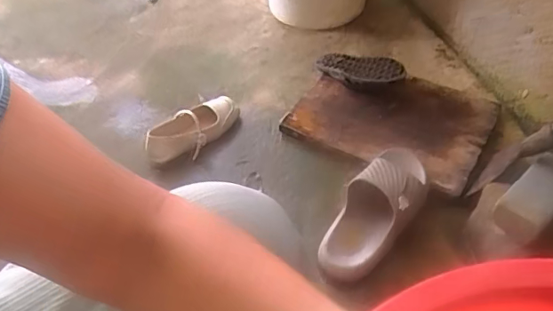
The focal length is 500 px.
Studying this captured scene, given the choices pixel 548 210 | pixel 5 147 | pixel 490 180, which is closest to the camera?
pixel 5 147

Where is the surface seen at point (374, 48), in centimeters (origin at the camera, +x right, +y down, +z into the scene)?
(22.1, -24.1, 112.5)

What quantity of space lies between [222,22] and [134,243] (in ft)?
3.10

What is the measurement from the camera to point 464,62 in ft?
3.54

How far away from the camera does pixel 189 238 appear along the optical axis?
0.28m

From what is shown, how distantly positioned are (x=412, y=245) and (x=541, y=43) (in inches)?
17.50

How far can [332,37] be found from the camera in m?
1.12

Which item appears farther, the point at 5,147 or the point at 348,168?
the point at 348,168

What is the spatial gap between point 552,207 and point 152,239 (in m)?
0.62

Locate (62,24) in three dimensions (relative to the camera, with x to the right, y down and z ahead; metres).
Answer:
(-0.545, -0.334, 1.273)

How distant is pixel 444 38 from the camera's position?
1115mm

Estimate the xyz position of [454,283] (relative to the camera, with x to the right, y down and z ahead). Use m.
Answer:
(0.213, 0.152, 0.597)

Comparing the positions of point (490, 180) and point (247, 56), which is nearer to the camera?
point (490, 180)

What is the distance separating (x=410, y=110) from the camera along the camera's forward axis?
958 millimetres

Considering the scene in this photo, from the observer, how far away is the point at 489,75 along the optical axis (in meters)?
1.04

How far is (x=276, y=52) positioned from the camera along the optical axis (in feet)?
3.60

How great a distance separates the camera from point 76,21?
4.160 ft

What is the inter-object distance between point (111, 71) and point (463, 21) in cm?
79.6

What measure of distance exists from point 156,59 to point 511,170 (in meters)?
0.77

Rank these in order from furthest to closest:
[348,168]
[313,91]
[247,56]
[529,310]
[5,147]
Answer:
[247,56] → [313,91] → [348,168] → [529,310] → [5,147]

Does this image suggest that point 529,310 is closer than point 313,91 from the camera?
Yes

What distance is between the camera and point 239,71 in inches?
43.07

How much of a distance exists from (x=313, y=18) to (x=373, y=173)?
0.48 meters
